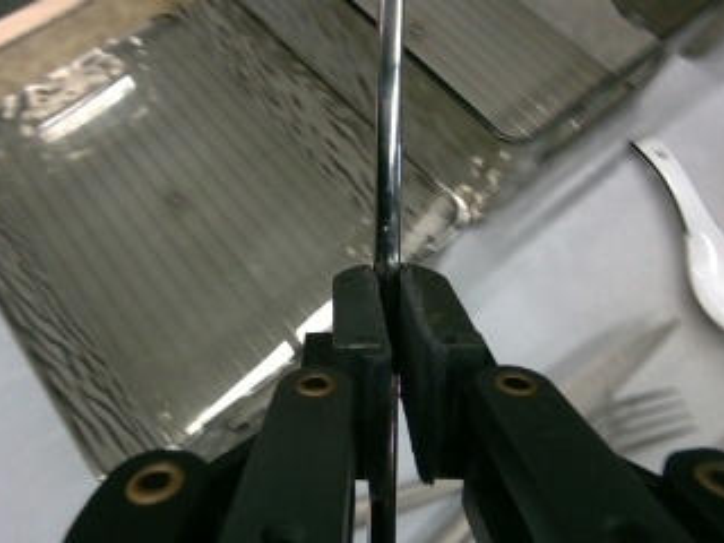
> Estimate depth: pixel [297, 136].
About 11.2 inches.
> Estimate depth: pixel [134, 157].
About 11.0 inches.
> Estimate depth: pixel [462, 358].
About 3.0 inches.
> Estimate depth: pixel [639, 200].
About 11.0 inches.
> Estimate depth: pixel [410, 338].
About 3.6 inches.
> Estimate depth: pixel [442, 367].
About 3.0 inches.
